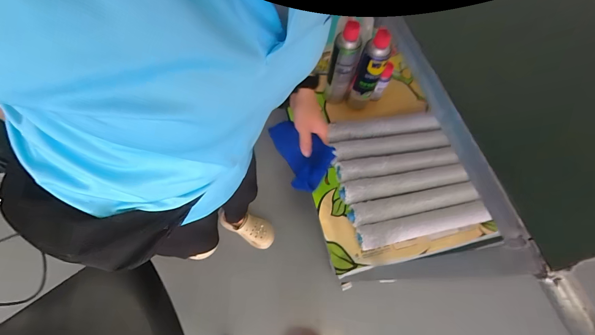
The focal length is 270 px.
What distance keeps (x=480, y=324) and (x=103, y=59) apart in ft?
2.997

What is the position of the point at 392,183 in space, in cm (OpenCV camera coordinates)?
(22.8, 3.9, 65.4)

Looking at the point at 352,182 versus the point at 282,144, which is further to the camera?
the point at 352,182

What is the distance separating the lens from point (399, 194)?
25.67 inches

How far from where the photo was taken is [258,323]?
114.7 cm

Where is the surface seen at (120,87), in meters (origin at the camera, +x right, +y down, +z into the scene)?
(-0.103, -0.047, 0.159)

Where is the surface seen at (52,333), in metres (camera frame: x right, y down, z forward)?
(-0.580, 0.392, 0.645)

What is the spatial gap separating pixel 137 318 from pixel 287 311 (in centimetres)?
63.8

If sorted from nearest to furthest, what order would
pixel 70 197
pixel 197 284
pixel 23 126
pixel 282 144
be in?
pixel 23 126 < pixel 70 197 < pixel 282 144 < pixel 197 284

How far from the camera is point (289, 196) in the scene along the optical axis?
1387 mm

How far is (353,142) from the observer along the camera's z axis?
0.692m

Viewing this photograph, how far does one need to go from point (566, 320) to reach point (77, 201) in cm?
47.7

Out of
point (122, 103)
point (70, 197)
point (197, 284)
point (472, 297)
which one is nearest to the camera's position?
point (122, 103)

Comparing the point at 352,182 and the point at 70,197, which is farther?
the point at 352,182

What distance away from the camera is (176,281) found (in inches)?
46.70

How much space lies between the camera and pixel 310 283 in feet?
3.952

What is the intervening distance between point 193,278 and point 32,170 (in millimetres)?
1080

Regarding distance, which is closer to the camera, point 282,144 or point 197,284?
point 282,144

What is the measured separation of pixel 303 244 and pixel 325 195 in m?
0.690

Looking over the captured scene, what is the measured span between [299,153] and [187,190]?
20.8cm

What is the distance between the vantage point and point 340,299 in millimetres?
1125

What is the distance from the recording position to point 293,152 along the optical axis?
0.495m

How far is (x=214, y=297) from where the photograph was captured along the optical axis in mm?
1201
